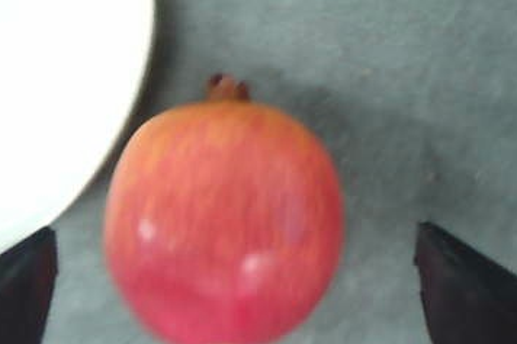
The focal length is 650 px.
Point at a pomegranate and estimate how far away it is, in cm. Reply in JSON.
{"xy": [224, 228], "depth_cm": 17.9}
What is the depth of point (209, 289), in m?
0.180
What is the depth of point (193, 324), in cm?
18.7
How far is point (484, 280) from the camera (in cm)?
10.1
